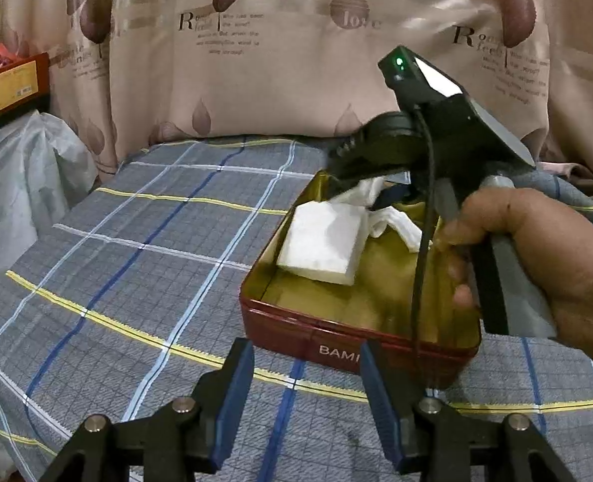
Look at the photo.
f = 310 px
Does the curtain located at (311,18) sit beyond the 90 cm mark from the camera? no
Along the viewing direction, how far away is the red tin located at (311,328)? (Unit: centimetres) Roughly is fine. 20 cm
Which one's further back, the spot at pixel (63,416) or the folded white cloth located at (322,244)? the folded white cloth located at (322,244)
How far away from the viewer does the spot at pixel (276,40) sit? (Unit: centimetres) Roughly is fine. 42 cm
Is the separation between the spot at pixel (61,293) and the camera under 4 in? no
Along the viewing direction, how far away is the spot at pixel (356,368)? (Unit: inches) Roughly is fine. 8 in
